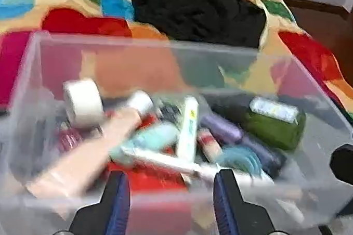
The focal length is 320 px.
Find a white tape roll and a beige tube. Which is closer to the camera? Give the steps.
White tape roll: at (83, 102), depth ≈ 25.4 cm
Beige tube: at (81, 164), depth ≈ 21.6 cm
Depths: 21.6 < 25.4
Closer to the camera: beige tube
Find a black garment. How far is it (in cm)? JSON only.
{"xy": [200, 8], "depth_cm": 69.3}
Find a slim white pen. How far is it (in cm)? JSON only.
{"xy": [200, 169], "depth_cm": 22.1}
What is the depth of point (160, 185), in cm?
21.3
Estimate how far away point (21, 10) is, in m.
0.526
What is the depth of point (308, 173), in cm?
27.9
